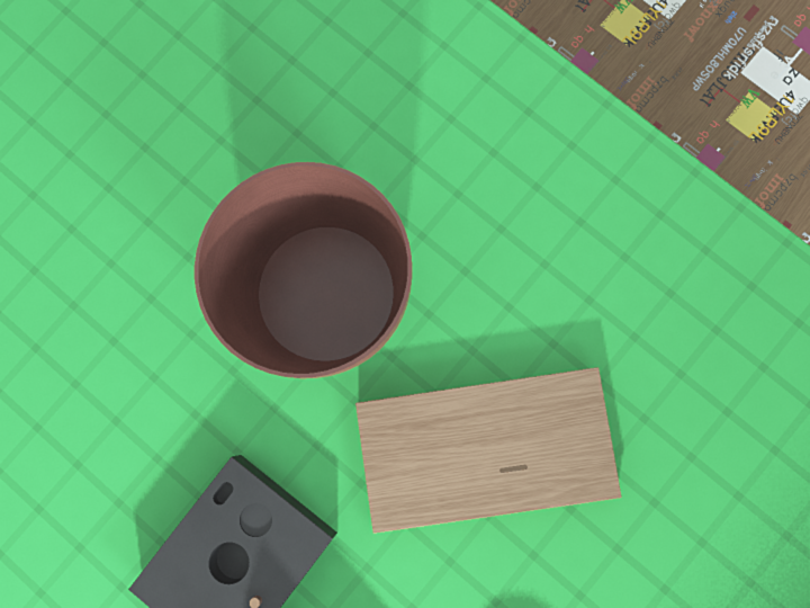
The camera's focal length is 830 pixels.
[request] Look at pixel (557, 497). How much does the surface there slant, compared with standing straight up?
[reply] 90 deg
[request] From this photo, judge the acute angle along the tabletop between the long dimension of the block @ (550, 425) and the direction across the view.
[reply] 8 deg
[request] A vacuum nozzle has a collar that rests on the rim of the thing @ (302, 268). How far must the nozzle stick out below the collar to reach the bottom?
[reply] 13 centimeters
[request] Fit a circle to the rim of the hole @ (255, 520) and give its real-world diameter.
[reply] 3 centimeters
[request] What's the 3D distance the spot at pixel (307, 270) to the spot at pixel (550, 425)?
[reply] 26 centimeters
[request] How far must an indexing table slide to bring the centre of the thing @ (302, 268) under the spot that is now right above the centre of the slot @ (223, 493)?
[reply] 19 centimeters
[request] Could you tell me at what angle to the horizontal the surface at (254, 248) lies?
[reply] 78 deg
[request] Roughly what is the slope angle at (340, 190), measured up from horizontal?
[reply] 84 deg
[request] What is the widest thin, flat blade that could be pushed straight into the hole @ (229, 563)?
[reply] 3 centimeters
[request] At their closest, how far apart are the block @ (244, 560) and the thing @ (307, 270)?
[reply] 9 centimeters
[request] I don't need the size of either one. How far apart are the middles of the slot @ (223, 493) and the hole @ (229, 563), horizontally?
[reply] 6 centimeters
